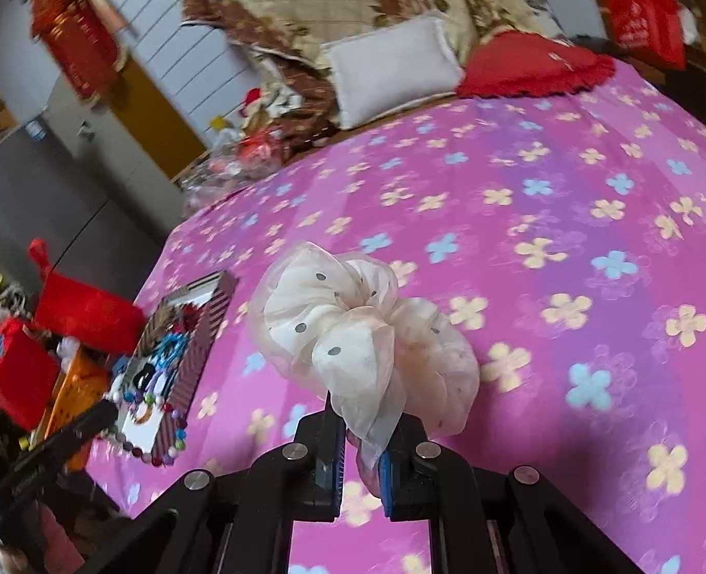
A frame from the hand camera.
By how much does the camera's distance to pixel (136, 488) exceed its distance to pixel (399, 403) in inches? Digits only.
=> 8.6
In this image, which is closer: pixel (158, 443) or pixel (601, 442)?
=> pixel (601, 442)
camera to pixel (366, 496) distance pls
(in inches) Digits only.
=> 8.0
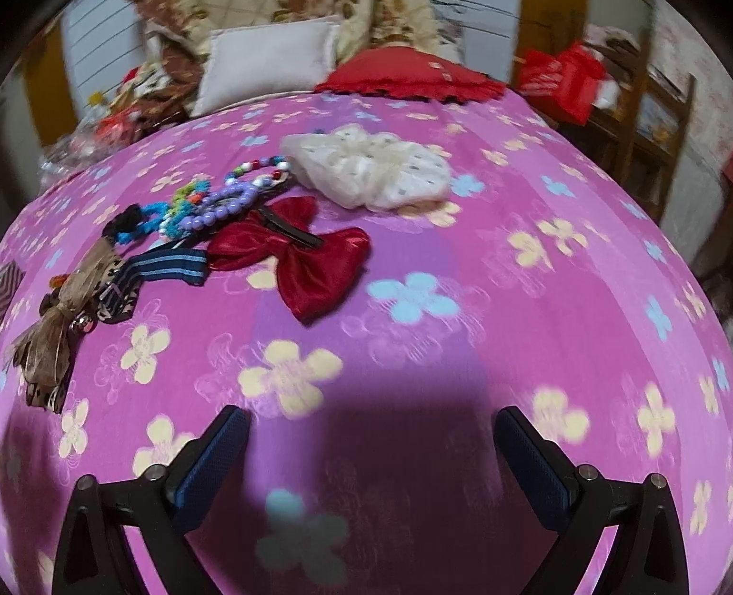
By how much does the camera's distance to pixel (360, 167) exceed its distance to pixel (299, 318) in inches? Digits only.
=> 1.9
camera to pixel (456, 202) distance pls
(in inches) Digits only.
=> 8.2
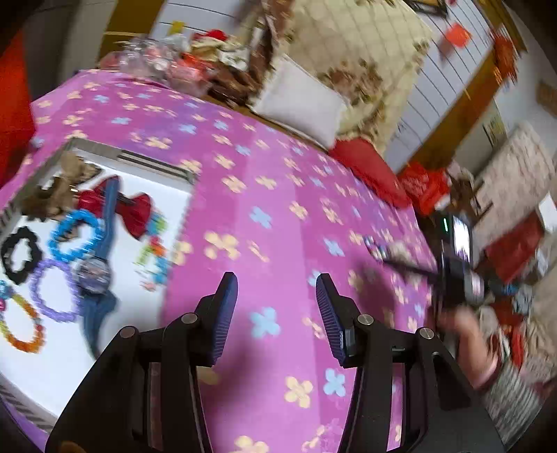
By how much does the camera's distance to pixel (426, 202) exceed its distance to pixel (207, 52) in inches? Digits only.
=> 17.1
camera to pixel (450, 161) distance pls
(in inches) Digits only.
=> 43.1
